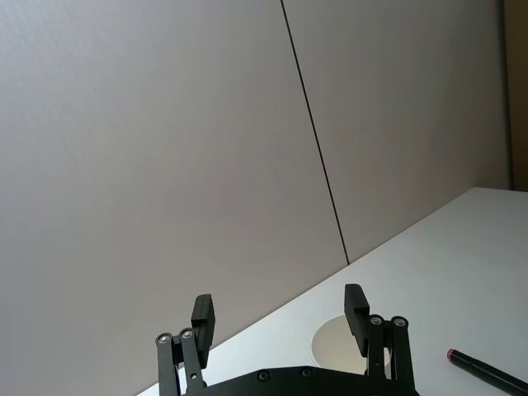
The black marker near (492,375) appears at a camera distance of 35 centimeters.
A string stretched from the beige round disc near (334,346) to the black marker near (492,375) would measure 17 centimeters.
